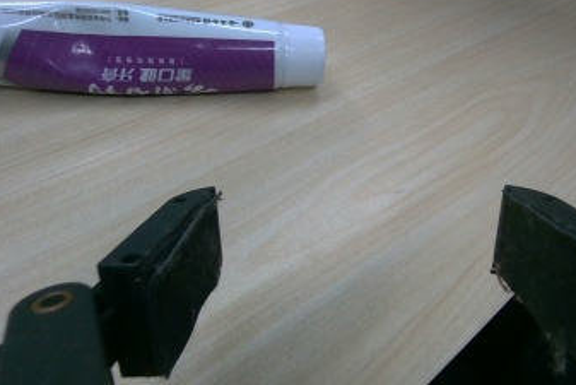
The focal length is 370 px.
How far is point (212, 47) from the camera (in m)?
0.16
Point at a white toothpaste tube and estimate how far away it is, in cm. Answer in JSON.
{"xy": [91, 47], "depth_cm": 15.1}
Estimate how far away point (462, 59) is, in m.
0.22
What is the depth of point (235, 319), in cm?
12.1
